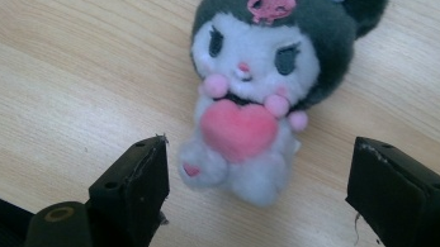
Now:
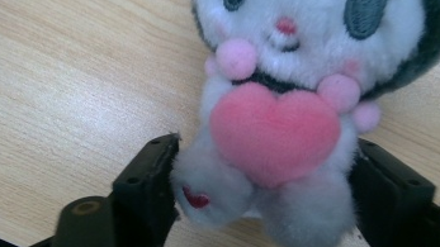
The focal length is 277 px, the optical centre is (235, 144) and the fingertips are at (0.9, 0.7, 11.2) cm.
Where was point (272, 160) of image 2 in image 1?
[235, 145]
